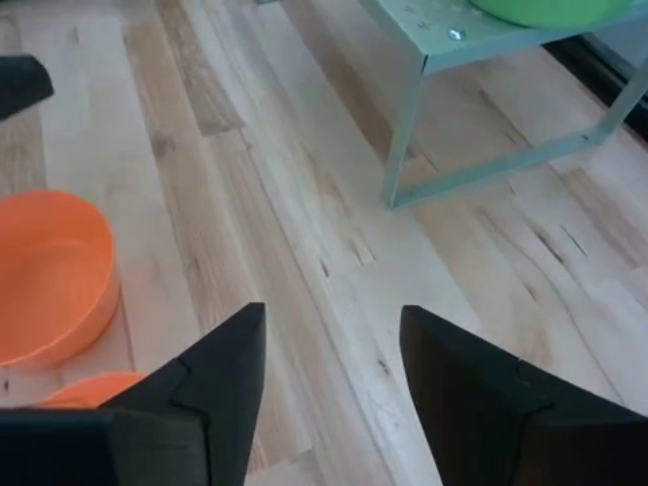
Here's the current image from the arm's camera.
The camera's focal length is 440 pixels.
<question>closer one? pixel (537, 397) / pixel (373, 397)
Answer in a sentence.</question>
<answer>Comparing pixel (537, 397) and pixel (373, 397), the smaller distance from the camera belongs to pixel (537, 397).</answer>
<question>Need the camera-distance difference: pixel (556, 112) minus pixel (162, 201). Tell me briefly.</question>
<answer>Depth-wise, pixel (556, 112) exceeds pixel (162, 201) by 7.8 cm.</answer>
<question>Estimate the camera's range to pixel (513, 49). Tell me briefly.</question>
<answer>Pixel (513, 49) appears at a camera distance of 24.8 cm.</answer>
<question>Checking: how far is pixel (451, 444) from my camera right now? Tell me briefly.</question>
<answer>In camera coordinates, pixel (451, 444) has a depth of 8.1 cm.</answer>
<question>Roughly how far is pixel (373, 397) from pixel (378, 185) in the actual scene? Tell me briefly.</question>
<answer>The distance separating pixel (373, 397) and pixel (378, 185) is roughly 16.6 cm.</answer>
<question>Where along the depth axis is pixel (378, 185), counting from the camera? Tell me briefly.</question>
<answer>The picture puts pixel (378, 185) at a depth of 35.4 cm.</answer>
